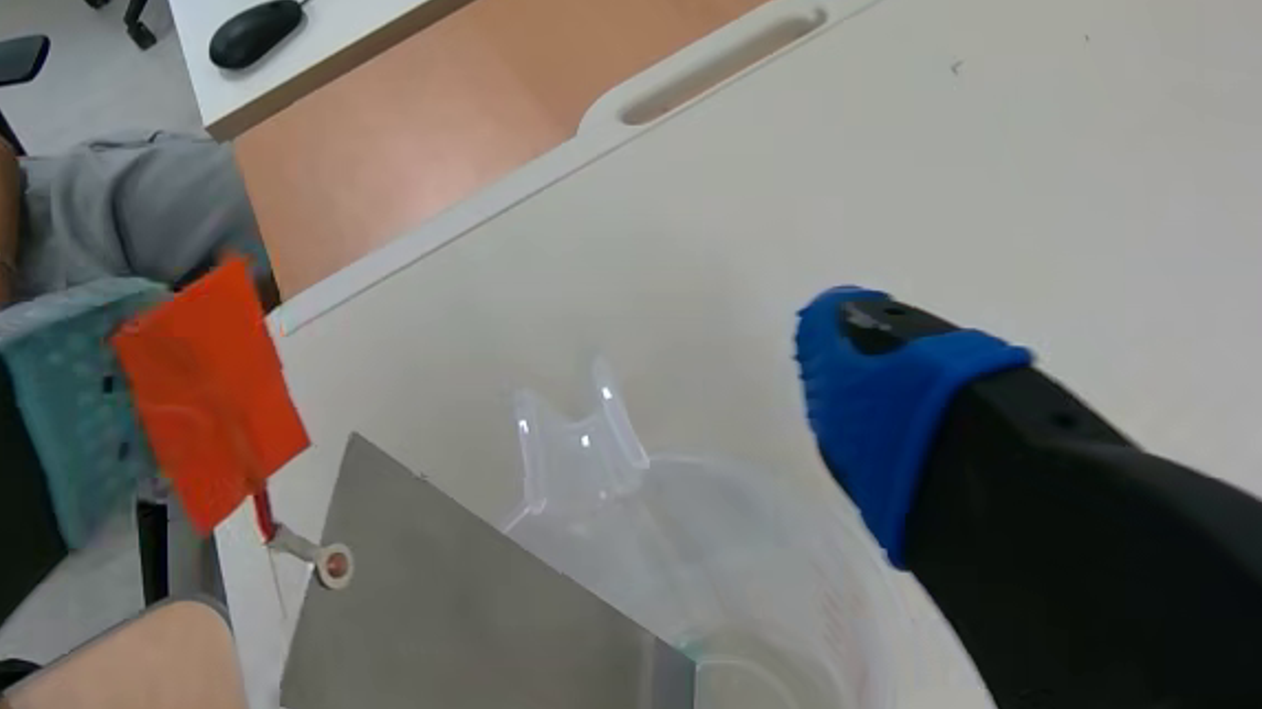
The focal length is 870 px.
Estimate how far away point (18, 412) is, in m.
0.091
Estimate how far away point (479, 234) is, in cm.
36.7
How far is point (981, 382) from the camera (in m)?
0.088
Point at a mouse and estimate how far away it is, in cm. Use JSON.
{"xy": [256, 31], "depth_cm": 86.6}
